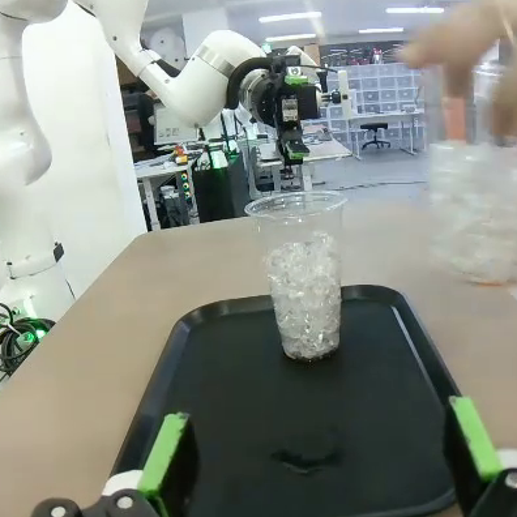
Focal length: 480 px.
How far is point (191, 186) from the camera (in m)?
3.268
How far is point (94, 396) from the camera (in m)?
0.422
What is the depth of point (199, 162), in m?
3.140
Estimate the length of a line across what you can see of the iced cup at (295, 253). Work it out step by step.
Actual span ~ 15.2 cm
Edge pixels: (295, 192), (295, 359)
Span in pixels = 359 - 192 = 167 px
